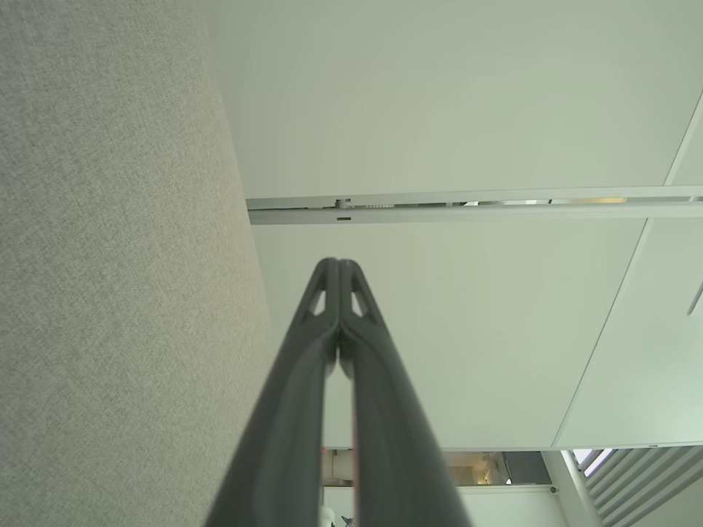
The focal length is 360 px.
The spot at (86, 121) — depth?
Roughly 181 millimeters.

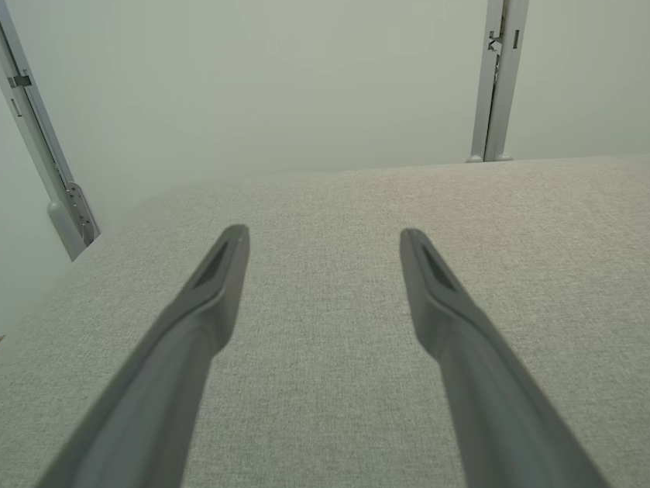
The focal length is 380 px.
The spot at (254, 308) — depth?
Roughly 300 millimeters.

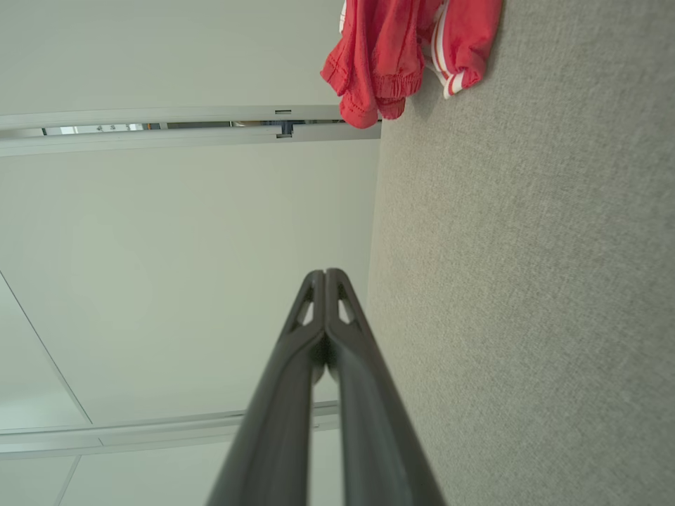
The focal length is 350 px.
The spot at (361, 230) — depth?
Roughly 918 millimeters.

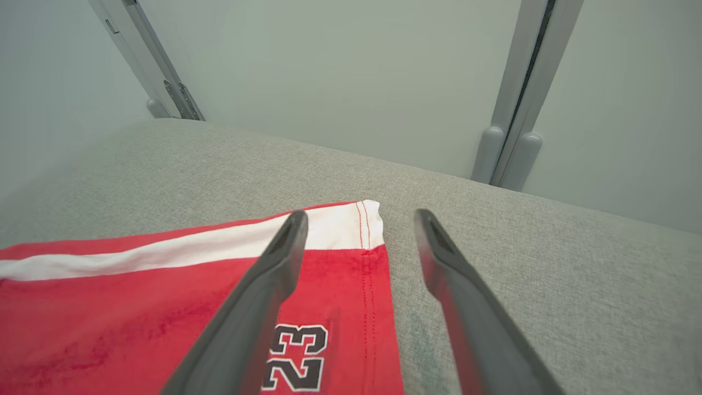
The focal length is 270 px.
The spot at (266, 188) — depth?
Roughly 275 millimeters.

